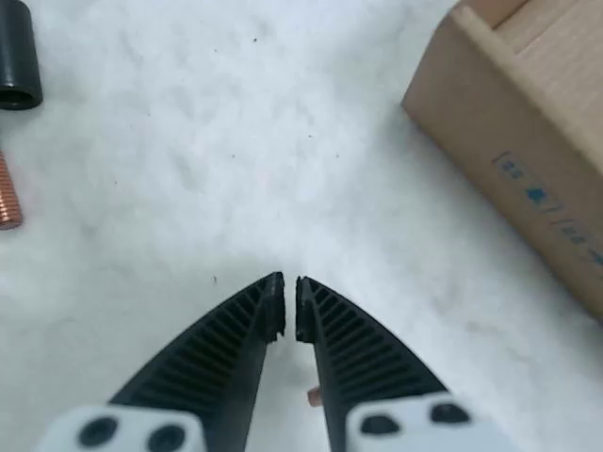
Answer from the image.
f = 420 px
farther from camera (the sleeve near 17,56 vs the box wall near 528,141) ... sleeve
camera range to the surface at 125,92 (inches) ... 6.1
the surface at 151,241 z-depth (inches) ... 5.9
the surface at 450,132 z distance from camera (inches) ... 5.5
the surface at 23,375 distance to camera (inches) ... 5.8
the surface at 23,375 distance from the box wall near 528,141 (inches) ... 6.9
the surface at 211,261 depth (inches) ... 5.9
estimated depth of the surface at 316,107 (inches) ... 6.1
